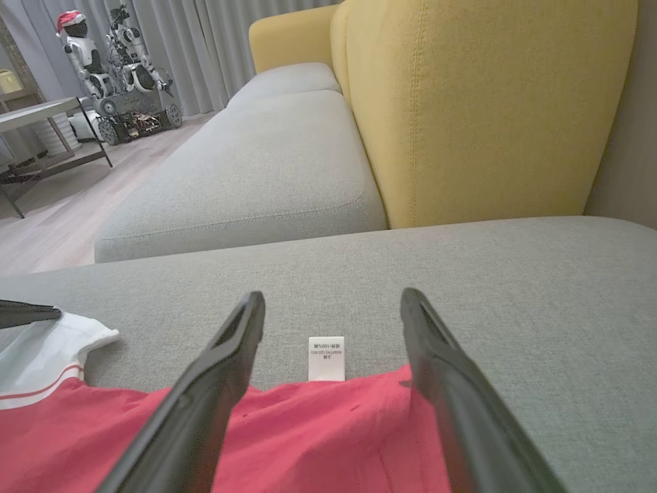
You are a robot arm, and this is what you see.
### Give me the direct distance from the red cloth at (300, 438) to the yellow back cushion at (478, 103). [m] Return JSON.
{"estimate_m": 0.444}

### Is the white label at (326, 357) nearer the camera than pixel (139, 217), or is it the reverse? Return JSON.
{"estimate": "white label at (326, 357)"}

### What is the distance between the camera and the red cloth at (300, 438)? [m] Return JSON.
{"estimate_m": 0.192}

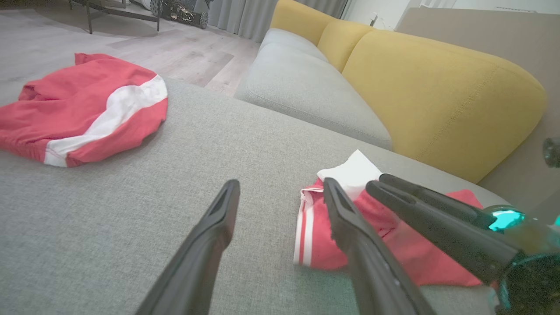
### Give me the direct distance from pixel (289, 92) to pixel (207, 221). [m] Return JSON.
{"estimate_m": 0.655}

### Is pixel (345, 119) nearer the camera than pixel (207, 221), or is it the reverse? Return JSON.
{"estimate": "pixel (207, 221)"}

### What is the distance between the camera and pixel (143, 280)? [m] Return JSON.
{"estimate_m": 0.156}

